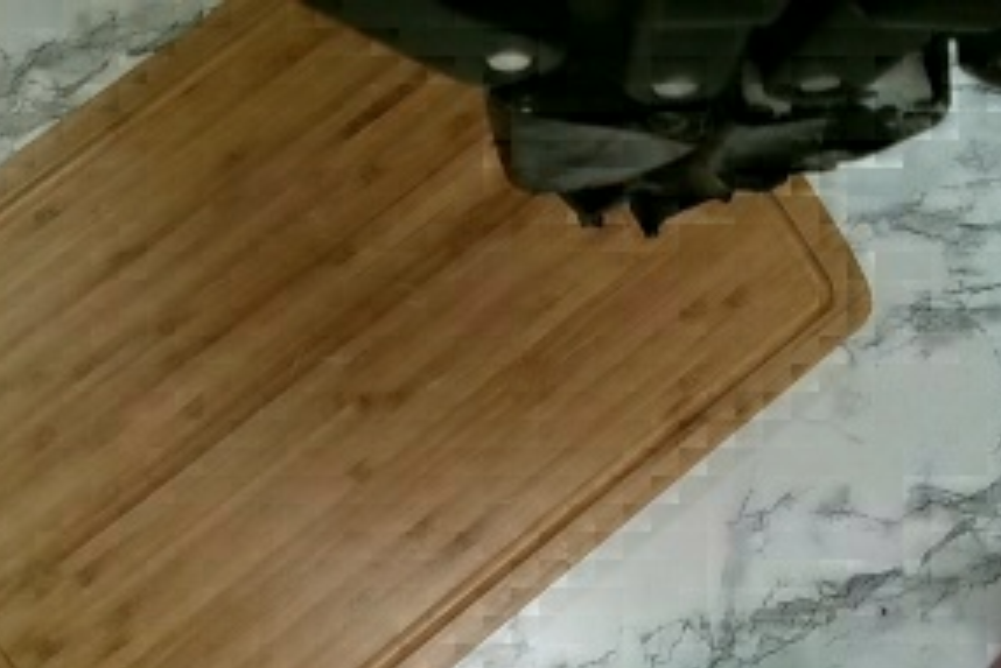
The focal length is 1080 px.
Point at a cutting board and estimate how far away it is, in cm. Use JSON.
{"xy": [285, 456], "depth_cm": 45.9}
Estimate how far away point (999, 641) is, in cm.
46.8
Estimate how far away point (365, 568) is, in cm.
45.1
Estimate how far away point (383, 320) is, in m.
0.47
